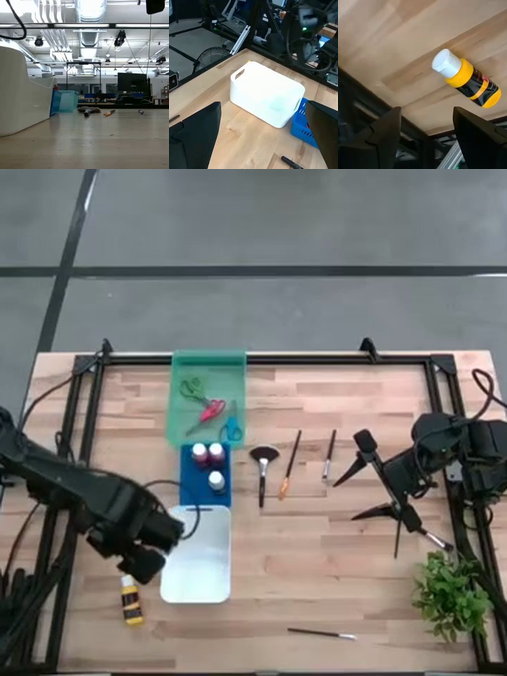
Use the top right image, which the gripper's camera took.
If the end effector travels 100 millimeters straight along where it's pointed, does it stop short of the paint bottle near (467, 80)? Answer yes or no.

No

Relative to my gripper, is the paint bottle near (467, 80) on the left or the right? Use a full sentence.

To line up with the paint bottle near (467, 80), the gripper must shift right.

